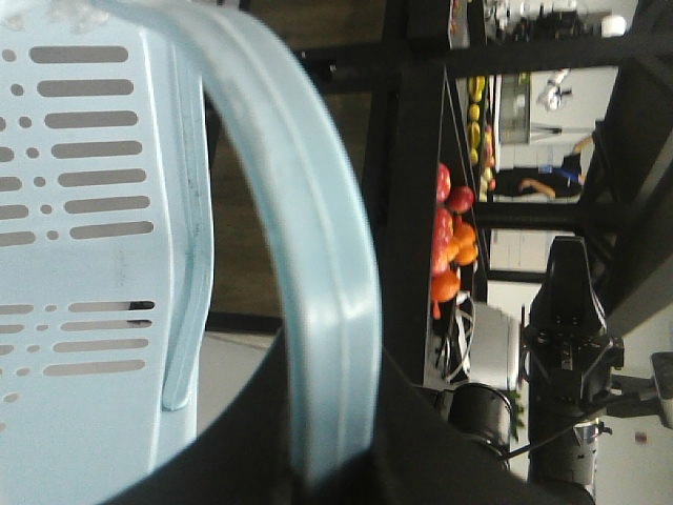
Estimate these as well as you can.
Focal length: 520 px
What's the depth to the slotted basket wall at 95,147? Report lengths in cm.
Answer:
Roughly 26.7cm.
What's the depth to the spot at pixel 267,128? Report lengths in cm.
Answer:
Roughly 7.5cm.
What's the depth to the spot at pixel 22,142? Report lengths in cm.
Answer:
Roughly 26.0cm.
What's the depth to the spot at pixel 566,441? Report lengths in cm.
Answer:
Roughly 40.3cm.
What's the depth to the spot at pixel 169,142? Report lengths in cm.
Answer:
Roughly 26.8cm.
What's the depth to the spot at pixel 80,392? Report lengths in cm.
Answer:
Roughly 27.3cm.
